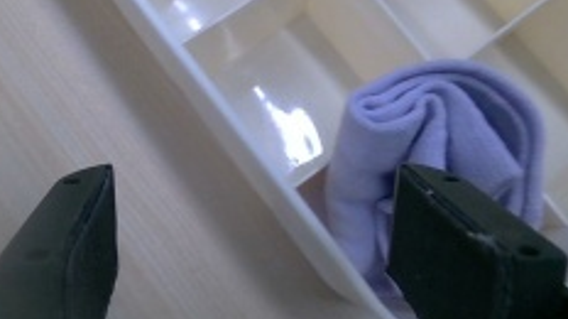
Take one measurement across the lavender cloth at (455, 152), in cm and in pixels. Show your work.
Actual size ≈ 6.4 cm
Edges: (328, 214), (538, 113)
Apparent size = √((538 − 328)² + (214 − 113)²) = 233 px
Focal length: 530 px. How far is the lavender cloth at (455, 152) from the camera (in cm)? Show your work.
Depth = focal length × actual size / apparent size = 530 × 6.4 / 233 = 14.6 cm
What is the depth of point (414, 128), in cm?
14.1
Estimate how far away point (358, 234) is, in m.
0.164
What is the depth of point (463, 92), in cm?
14.3
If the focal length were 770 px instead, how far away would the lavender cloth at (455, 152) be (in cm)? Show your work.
Depth = focal length × actual size / apparent size = 770 × 6.4 / 233 = 21.2 cm
